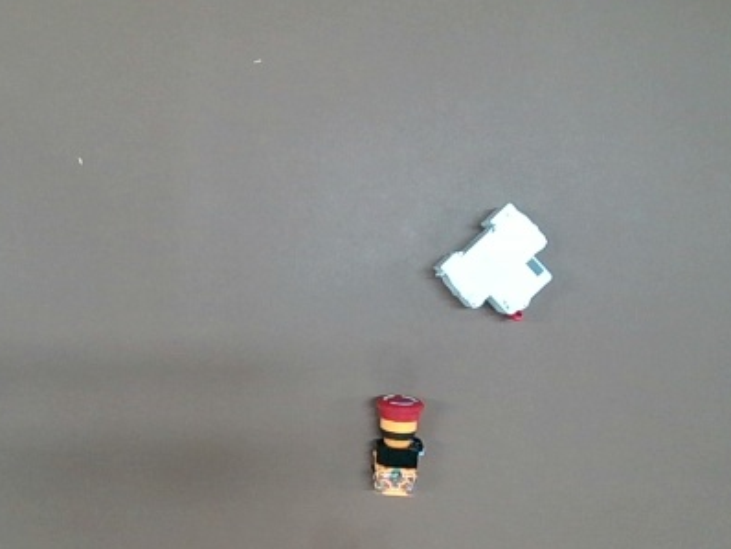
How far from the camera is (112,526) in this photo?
57.4 cm

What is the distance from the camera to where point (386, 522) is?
59.1 cm

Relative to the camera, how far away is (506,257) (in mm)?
564

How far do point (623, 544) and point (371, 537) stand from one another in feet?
0.692

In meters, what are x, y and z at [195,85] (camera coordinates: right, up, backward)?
(-0.140, 0.155, -0.581)

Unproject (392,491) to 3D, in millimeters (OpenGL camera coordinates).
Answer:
(21, -175, -567)

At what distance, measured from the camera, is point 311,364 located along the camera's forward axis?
587 millimetres

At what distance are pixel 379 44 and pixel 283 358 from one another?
267 mm

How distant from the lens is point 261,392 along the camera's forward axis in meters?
0.584

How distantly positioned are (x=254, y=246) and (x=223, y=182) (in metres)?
0.059

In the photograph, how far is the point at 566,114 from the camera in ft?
1.971

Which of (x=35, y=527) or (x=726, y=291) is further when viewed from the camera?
(x=726, y=291)

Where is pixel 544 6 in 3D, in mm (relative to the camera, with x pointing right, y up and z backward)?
(141, 214, -600)

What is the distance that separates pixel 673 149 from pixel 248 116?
1.129 ft

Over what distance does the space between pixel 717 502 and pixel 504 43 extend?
16.44 inches

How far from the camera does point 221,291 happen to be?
582mm

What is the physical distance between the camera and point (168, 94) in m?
0.580

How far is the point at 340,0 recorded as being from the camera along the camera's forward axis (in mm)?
589

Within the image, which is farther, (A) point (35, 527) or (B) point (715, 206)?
(B) point (715, 206)

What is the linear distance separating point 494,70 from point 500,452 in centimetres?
31.2
